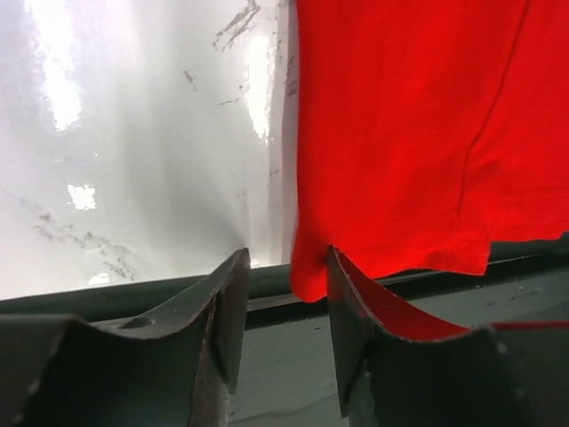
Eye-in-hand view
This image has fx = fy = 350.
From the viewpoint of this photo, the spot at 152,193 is 125 mm away.
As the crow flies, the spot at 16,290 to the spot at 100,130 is 69 mm.
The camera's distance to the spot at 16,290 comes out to 126 mm.
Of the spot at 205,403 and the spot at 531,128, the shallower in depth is the spot at 205,403.
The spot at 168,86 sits 111 mm from the camera.
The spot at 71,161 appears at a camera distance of 111 mm.
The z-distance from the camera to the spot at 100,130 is 110 mm.
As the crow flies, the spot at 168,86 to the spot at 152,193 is 38 mm.
